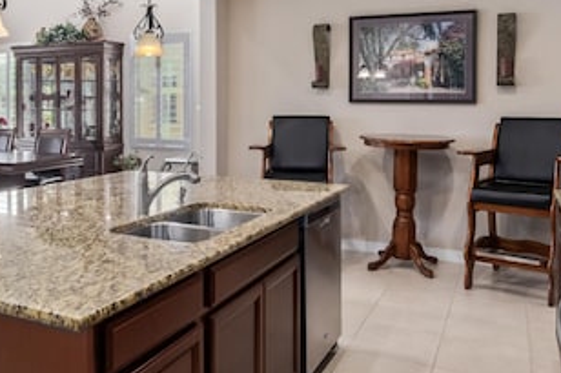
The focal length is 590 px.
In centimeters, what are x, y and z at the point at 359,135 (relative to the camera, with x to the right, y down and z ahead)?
(67, -46, 524)

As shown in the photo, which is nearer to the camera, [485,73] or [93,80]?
[485,73]

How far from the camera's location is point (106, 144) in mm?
6222

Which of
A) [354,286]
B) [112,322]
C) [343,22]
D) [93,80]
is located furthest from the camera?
[93,80]

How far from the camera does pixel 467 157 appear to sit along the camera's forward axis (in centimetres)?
497

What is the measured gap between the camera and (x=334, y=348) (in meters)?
3.27

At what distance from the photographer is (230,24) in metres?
5.55

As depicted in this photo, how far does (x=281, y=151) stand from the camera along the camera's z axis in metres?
5.16

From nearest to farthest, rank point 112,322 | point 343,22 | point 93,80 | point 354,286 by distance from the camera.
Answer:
point 112,322, point 354,286, point 343,22, point 93,80

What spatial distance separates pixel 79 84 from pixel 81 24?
889 millimetres

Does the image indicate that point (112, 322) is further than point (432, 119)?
No

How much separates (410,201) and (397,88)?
978 mm

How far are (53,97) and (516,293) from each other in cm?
491

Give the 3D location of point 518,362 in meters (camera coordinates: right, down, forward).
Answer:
(1.16, 0.85, 3.28)

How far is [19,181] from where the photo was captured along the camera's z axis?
496 cm

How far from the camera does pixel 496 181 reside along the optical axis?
455 centimetres

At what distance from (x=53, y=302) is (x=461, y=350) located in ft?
8.51

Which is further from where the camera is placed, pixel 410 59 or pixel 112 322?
pixel 410 59

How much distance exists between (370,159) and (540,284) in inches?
60.5

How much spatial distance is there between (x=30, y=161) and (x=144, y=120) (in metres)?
1.80

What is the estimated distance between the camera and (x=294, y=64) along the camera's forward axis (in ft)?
17.6

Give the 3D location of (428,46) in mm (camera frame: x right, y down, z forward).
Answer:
(1192, -1154, 4913)

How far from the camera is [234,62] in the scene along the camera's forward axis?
18.3 ft
